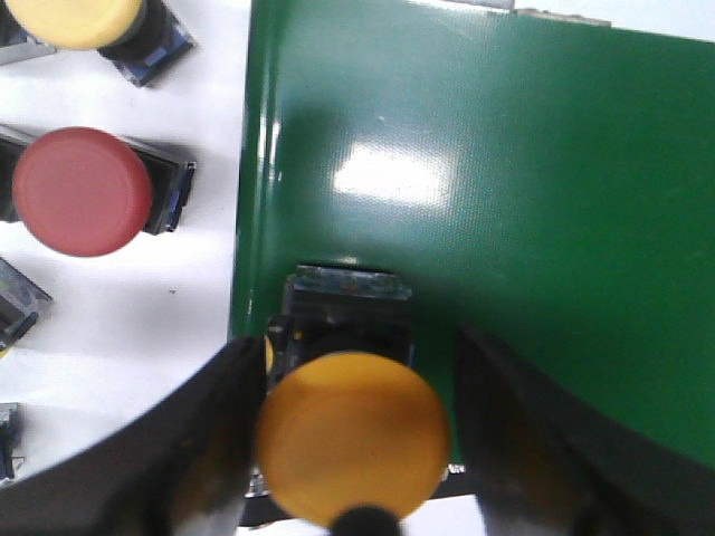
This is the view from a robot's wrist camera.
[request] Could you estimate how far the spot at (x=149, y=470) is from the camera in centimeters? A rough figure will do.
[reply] Approximately 7 cm
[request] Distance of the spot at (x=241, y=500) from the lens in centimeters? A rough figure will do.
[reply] Approximately 10 cm
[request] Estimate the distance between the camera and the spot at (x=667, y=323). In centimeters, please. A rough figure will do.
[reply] Approximately 19 cm
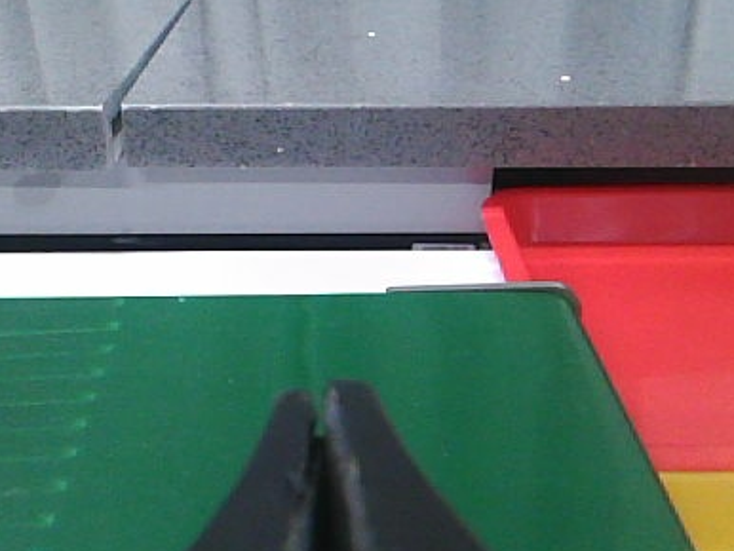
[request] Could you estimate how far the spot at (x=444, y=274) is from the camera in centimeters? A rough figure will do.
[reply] Approximately 54 cm
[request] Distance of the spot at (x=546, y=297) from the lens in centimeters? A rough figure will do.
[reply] Approximately 37 cm
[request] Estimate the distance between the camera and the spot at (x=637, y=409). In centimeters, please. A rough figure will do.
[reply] Approximately 42 cm
